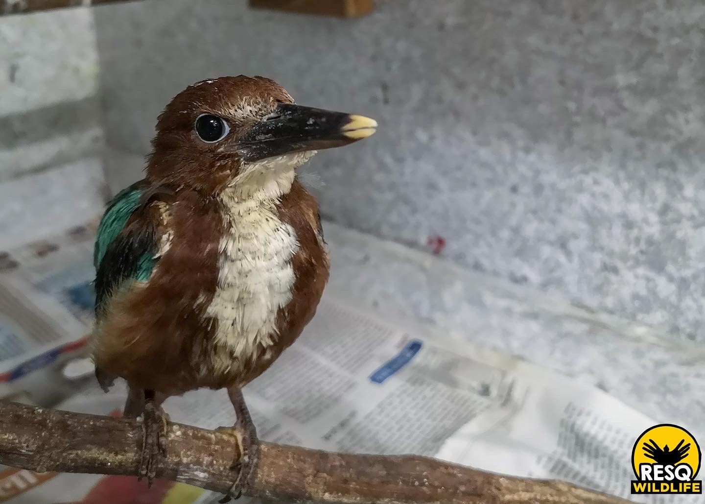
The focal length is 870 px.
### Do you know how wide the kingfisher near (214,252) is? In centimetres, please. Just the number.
8.0

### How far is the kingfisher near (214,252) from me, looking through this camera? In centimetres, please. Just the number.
29.4

